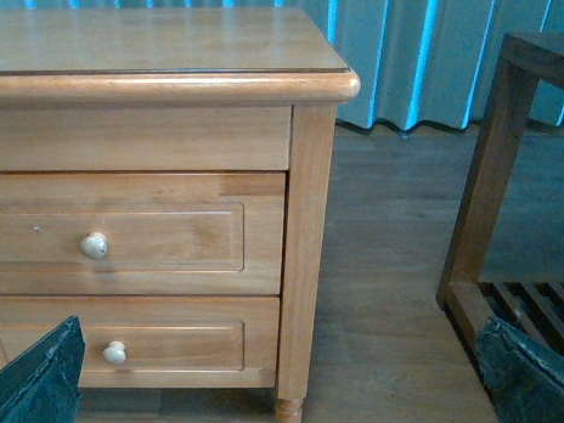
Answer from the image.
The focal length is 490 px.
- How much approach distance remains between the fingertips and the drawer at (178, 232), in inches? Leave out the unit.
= 13.0
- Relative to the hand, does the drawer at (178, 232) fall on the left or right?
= left
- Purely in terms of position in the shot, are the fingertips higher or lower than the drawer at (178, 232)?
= lower
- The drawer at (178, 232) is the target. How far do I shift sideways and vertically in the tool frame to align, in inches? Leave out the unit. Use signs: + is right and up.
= -2.4, -7.1
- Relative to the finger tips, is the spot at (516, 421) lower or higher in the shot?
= lower
